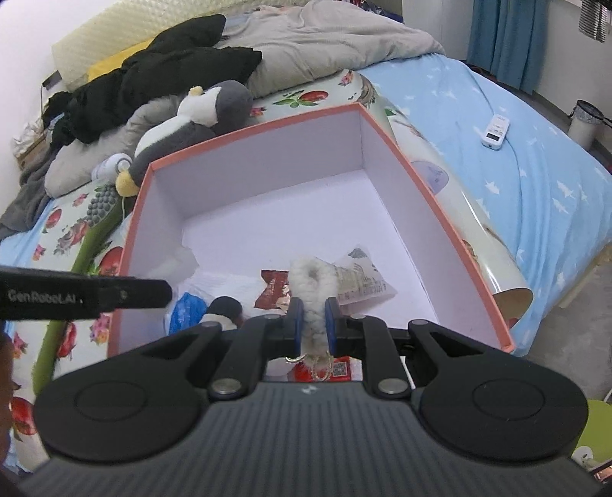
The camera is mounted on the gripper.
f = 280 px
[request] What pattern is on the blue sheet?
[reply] The blue sheet has a pattern of white stars.
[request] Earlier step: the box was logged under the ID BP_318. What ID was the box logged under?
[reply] The box was logged under the ID BP_318.
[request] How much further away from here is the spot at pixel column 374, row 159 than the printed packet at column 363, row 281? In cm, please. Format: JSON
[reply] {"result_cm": 7.6}
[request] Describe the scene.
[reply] A black gripper reaches over an open white box with a pinkish rim, set on a bed. The box holds several small items, including printed packets and something blue. Around it are patterned bedding, a plush toy and rumpled dark and grey fabric.
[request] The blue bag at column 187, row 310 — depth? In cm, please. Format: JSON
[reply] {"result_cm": 27.2}
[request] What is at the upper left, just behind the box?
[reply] A penguin plush toy
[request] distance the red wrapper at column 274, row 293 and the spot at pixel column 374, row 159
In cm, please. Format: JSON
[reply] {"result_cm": 21.6}
